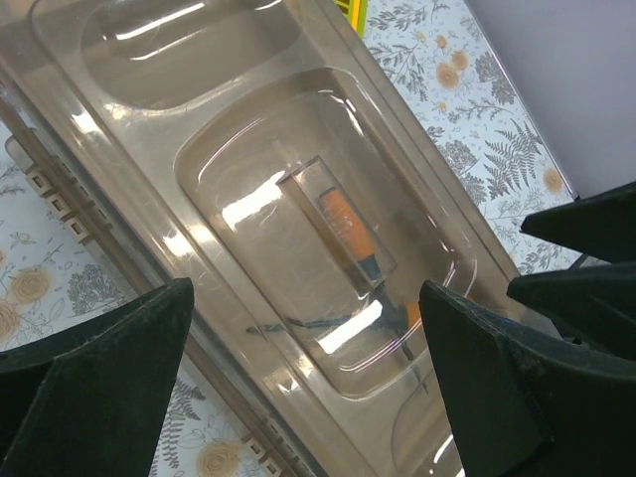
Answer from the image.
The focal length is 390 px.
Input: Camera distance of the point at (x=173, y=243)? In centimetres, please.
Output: 19.1 centimetres
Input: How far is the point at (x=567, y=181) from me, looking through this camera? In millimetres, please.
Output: 623 millimetres
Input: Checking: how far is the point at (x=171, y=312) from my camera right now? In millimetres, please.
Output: 127 millimetres
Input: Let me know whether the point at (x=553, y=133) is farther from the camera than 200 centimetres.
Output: no
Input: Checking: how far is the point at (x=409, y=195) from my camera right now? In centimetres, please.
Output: 24.9 centimetres
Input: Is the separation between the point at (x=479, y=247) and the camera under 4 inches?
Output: no
